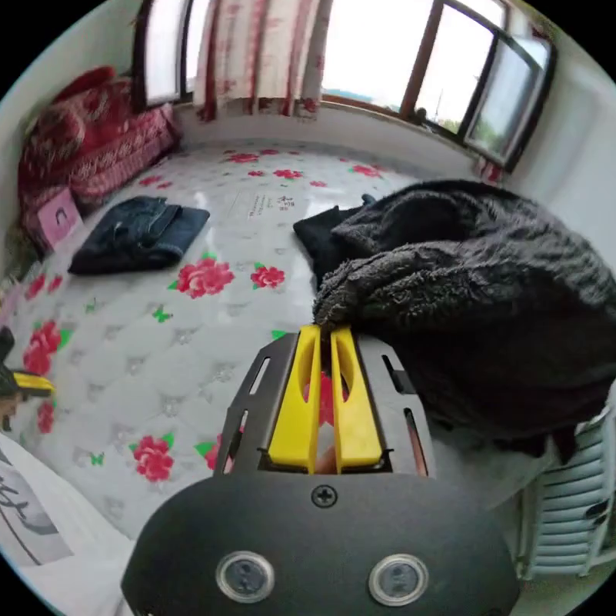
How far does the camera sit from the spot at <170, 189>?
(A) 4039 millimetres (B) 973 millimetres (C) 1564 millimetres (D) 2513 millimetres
(B) 973 millimetres

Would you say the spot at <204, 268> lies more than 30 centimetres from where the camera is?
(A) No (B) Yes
(B) Yes

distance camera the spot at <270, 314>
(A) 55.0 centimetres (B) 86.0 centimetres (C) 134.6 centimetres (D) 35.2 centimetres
(A) 55.0 centimetres

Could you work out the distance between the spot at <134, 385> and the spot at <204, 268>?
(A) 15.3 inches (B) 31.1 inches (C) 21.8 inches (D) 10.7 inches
(A) 15.3 inches

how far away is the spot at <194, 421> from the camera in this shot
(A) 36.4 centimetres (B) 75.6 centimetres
(A) 36.4 centimetres

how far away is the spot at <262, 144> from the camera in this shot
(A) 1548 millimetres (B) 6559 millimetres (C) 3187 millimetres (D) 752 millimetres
(A) 1548 millimetres

